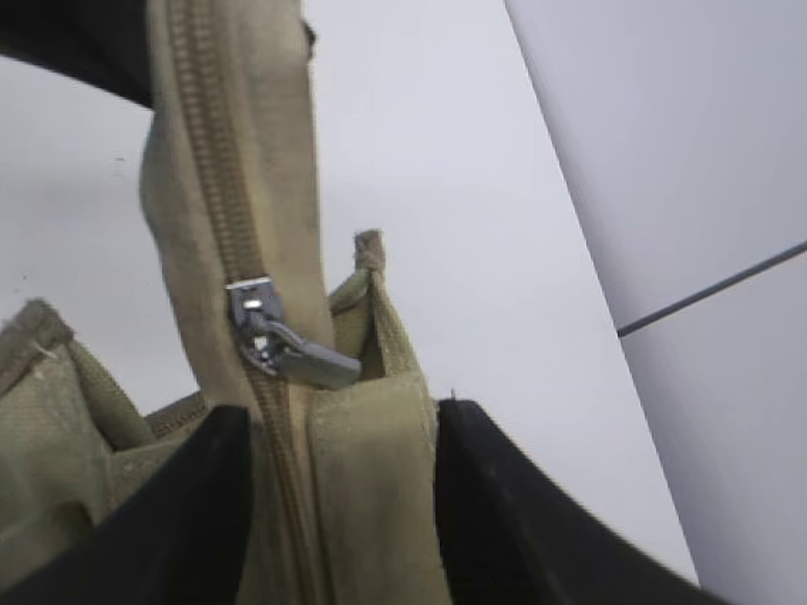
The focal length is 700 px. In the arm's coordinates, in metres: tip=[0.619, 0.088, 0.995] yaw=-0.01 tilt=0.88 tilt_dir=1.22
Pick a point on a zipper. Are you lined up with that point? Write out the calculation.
Zipper: pixel (217, 187)
Spot straight below the gripper: (299, 484)
Gap right in the picture ~ -0.028 m
Gap up in the picture ~ 0.044 m
Picture right, in the arm's axes = (cos(yaw), sin(yaw)) = (cos(-0.01), sin(-0.01)) = (1.000, -0.010)
Picture up, in the arm's axes = (-sin(yaw), cos(yaw)) = (0.010, 1.000)
Move = gap right * picture right + gap up * picture up = -0.028 * (1.000, -0.010) + 0.044 * (0.010, 1.000) = (-0.028, 0.044) m
New position = tip + move = (0.619, 0.088) + (-0.028, 0.044) = (0.591, 0.132) m
Distance to move = sqrt((-0.028)**2 + 0.044**2) = 0.052 m
Lined up (within 0.02 m)? 0.052 >= 0.02, so no
